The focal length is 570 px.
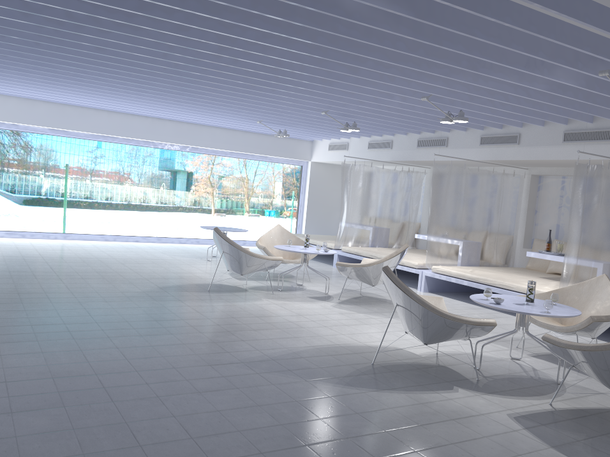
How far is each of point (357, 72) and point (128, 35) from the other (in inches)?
86.4

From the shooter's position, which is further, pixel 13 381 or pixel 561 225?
pixel 561 225

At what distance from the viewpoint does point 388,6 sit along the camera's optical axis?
3.59 meters

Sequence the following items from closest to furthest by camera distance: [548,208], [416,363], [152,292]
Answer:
1. [416,363]
2. [152,292]
3. [548,208]

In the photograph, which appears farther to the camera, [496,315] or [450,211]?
[450,211]

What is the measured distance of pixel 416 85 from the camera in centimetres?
603

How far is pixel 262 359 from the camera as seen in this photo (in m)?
4.15

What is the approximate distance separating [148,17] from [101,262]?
453 cm

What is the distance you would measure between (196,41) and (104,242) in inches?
254

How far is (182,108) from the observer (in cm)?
937

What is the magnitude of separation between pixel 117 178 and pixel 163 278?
5.93 meters

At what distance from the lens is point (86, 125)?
33.8 ft

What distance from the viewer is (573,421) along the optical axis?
11.4 ft

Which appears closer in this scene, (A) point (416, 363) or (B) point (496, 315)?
(A) point (416, 363)

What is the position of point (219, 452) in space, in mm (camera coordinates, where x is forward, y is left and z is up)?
(2642, 398, -1045)

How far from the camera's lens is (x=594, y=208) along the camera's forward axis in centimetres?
634

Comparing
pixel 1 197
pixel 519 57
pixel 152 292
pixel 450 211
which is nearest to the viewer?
pixel 519 57

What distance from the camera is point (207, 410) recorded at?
3115 mm

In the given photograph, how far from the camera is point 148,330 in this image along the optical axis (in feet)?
15.3

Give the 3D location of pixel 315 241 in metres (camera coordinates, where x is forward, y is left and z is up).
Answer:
(10.64, -0.20, -0.25)

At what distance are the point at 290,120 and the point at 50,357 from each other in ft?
21.7

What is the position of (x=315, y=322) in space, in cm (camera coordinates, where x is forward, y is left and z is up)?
(554, -10, -92)

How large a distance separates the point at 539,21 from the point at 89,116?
854 cm
